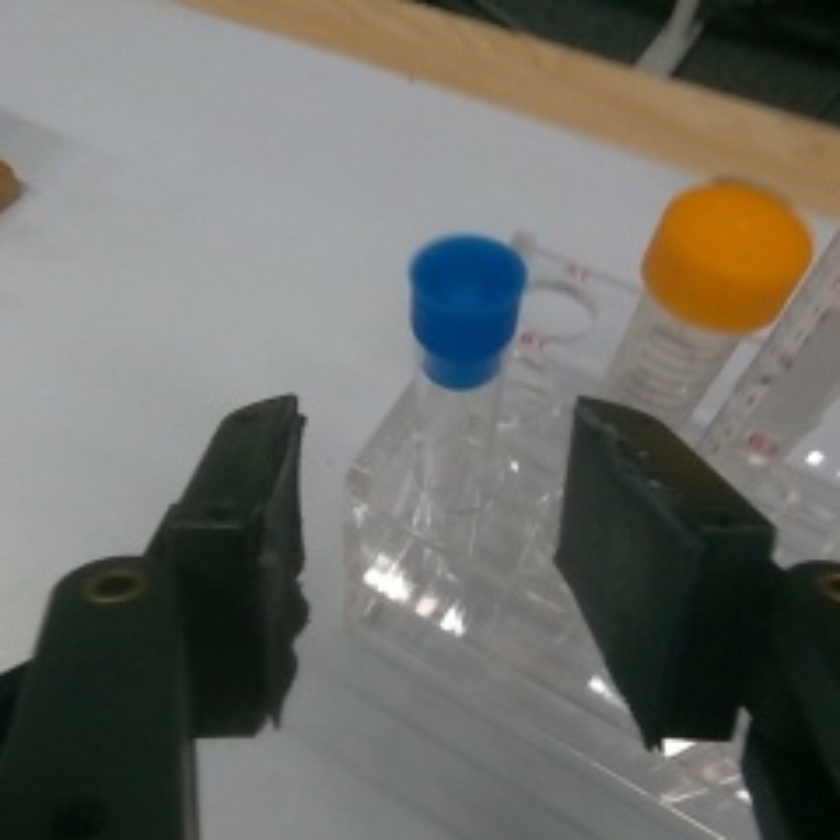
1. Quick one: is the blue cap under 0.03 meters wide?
Yes.
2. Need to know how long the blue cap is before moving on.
0.022 meters.
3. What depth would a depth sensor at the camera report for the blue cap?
0.107 meters.
